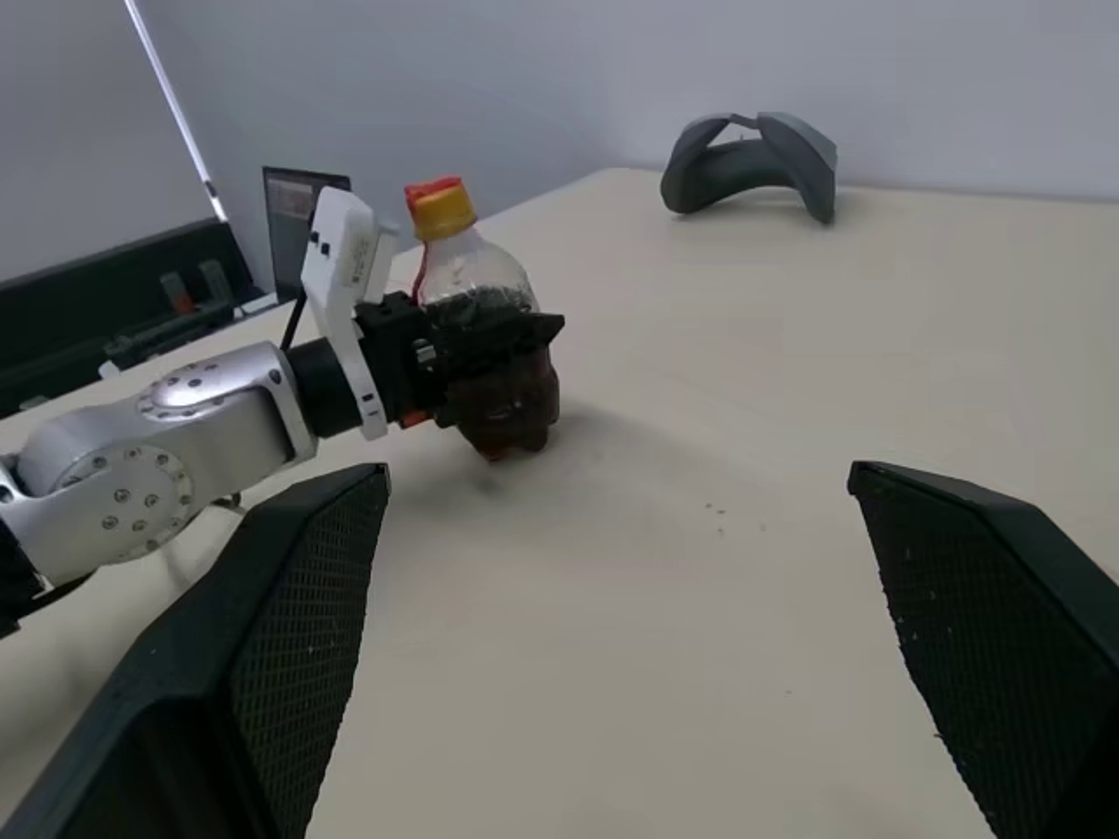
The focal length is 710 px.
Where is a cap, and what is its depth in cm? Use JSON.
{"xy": [441, 208], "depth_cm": 33.6}
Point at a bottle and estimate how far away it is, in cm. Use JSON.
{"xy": [472, 280], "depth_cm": 34.5}
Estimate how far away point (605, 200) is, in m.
0.78
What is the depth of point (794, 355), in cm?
42.1
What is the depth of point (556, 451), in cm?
38.1
